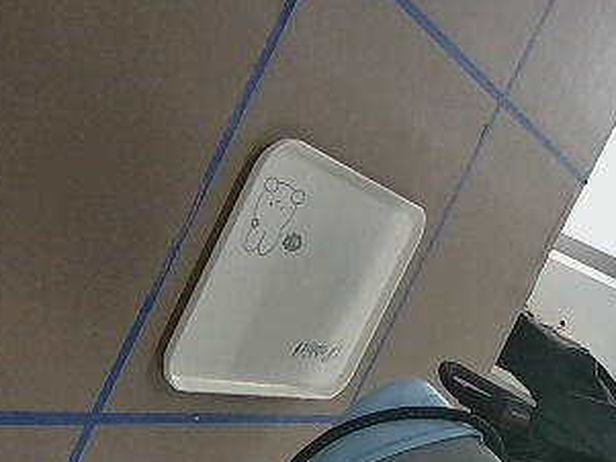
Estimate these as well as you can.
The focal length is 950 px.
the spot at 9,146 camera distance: 57.0 cm
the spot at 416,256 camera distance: 103.1 cm
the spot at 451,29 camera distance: 88.7 cm
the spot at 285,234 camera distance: 81.4 cm
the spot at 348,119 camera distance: 82.1 cm
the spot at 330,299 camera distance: 92.0 cm
